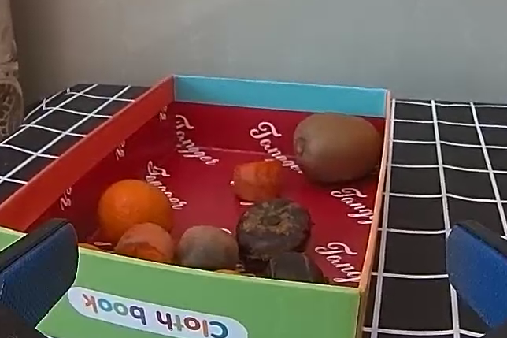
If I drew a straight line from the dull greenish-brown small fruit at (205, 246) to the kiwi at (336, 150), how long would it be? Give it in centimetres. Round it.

13cm.

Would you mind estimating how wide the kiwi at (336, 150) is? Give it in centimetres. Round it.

6cm.

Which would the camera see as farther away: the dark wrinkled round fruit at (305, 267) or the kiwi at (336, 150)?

The kiwi.

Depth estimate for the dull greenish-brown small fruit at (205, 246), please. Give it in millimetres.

280mm.

